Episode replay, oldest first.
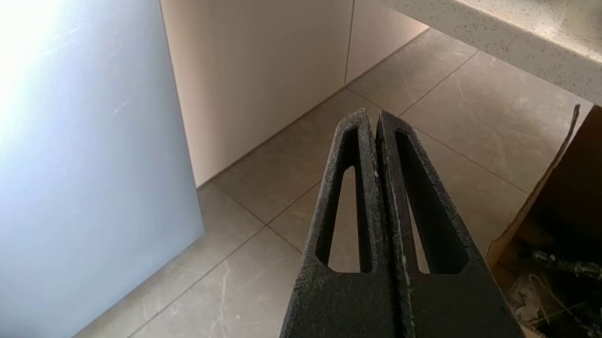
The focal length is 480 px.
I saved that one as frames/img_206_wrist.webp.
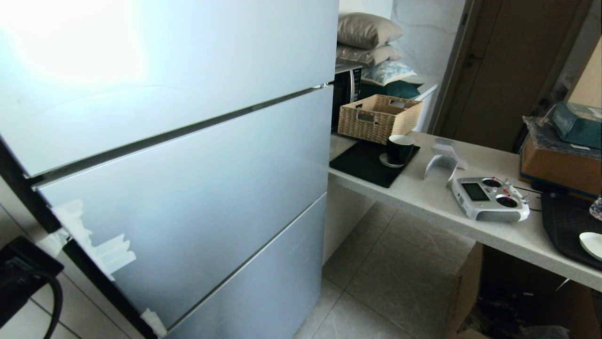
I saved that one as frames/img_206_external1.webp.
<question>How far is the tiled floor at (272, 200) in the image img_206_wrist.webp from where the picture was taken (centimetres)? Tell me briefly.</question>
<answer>132.3 centimeters.</answer>
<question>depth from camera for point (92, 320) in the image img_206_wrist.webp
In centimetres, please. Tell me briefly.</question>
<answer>Point (92, 320) in the image img_206_wrist.webp sits about 108.5 centimeters away.</answer>
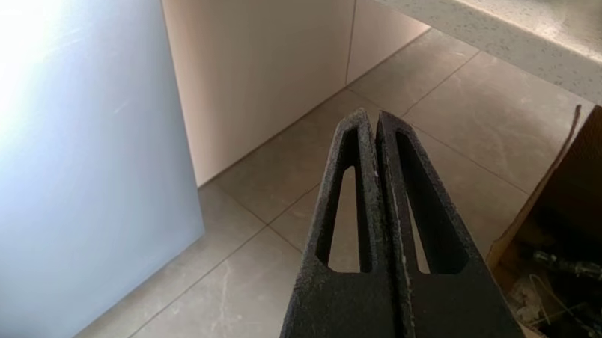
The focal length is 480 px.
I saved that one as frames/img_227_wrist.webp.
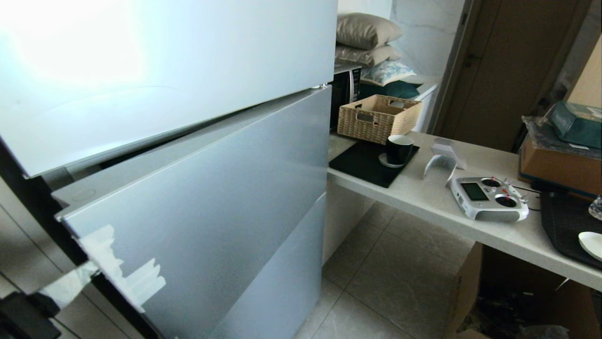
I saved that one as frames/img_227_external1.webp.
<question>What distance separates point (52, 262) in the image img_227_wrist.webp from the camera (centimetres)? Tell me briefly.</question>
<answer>Maybe 90.6 centimeters.</answer>
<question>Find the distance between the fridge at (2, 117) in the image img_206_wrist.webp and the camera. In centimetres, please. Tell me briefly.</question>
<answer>69.0 centimeters.</answer>
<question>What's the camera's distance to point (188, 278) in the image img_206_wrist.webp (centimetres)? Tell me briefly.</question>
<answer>Approximately 117.8 centimeters.</answer>
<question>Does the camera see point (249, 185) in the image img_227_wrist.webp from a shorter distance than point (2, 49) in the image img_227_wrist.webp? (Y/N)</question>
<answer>N</answer>
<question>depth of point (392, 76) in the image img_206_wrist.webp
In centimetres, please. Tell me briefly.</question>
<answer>Its depth is about 170.4 centimeters.</answer>
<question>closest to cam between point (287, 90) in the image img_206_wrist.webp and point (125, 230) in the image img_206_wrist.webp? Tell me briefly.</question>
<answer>Looks like point (125, 230) in the image img_206_wrist.webp.</answer>
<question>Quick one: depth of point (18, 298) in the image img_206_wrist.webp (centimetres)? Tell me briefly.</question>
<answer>Somewhere near 89.4 centimeters.</answer>
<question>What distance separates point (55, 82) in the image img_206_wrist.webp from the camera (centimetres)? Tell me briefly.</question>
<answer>The depth is 71.7 centimeters.</answer>
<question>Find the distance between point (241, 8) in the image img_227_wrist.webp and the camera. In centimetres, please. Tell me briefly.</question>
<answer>The camera is 101.1 centimeters from point (241, 8) in the image img_227_wrist.webp.</answer>
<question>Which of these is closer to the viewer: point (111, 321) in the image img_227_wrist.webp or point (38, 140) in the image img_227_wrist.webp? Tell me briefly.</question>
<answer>Point (38, 140) in the image img_227_wrist.webp, it seems.</answer>
